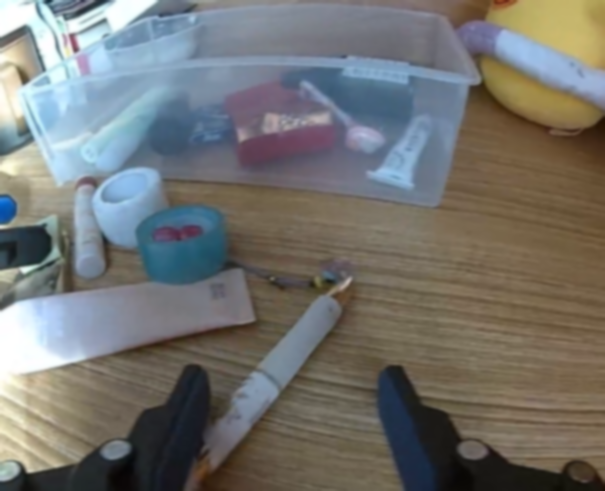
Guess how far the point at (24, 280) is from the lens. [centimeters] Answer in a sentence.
It's 15.4 cm away.

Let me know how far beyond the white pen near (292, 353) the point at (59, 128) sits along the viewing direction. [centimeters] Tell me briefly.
About 7.4 cm further away.

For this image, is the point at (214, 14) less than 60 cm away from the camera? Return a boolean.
True

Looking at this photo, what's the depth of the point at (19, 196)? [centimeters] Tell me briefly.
Roughly 23.4 cm.

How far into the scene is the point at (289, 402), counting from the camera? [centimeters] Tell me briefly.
Looks like 12.2 cm.

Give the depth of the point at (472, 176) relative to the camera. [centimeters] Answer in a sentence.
It's about 21.3 cm away.

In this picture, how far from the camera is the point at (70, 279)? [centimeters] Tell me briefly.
About 16.3 cm.

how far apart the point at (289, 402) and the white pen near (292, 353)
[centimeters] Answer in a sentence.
They're about 1.7 cm apart.

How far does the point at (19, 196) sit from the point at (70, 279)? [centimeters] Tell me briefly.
Roughly 13.4 cm in a straight line.

